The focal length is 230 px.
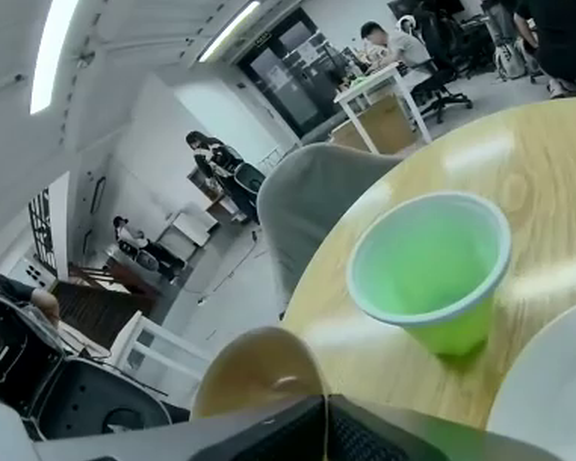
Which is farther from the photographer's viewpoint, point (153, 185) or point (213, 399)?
point (153, 185)

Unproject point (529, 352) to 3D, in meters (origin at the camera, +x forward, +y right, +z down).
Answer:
(0.064, 0.122, 0.056)

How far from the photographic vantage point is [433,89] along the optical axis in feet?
6.637

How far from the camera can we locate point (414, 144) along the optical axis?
6.718 feet

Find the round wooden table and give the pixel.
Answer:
(575,186)

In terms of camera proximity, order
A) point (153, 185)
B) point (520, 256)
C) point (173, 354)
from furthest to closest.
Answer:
point (153, 185)
point (173, 354)
point (520, 256)

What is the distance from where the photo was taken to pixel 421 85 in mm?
1978

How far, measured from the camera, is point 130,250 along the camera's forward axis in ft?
12.021

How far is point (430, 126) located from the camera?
2147 mm

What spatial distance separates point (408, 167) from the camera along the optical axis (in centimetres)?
29.9

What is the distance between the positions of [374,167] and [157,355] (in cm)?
186.2

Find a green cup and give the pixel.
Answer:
(436, 271)

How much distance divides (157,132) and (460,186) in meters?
4.362

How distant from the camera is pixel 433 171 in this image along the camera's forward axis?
25.3 centimetres

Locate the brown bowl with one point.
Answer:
(251,365)

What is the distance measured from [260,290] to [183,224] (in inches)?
110.19

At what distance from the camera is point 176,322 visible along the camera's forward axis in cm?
283.2

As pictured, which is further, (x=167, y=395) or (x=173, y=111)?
(x=173, y=111)

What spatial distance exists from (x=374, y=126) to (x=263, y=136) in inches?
109.77

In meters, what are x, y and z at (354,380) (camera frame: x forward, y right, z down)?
(0.138, 0.047, 0.109)
